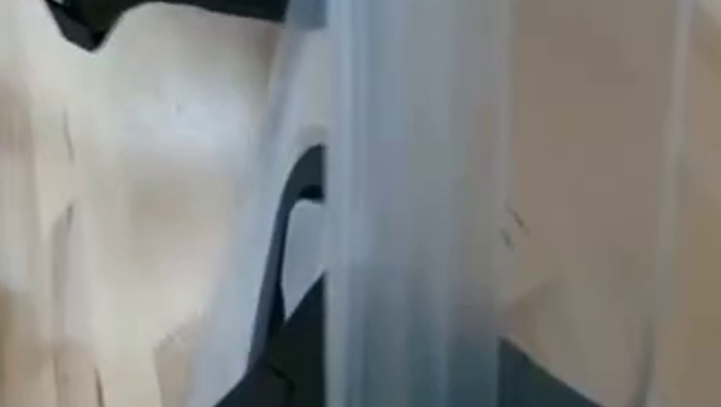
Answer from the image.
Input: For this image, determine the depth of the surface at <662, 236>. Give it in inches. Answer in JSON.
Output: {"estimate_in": 5.9}
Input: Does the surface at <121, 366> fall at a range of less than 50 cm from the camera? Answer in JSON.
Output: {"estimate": true}
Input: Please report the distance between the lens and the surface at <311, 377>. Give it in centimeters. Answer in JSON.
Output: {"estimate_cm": 6.9}
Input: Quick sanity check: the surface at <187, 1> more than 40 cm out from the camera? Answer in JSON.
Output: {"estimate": false}
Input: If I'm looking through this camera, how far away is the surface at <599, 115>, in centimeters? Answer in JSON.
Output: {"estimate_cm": 16.2}
